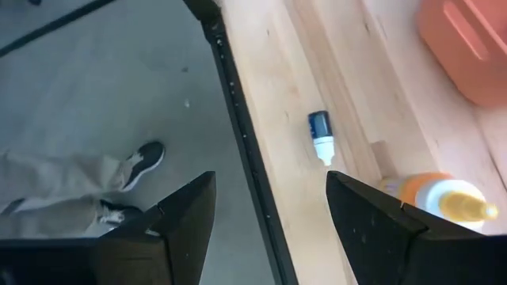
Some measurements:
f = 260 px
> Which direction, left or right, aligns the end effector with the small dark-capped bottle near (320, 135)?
right
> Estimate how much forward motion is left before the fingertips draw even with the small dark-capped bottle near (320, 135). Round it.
5 in
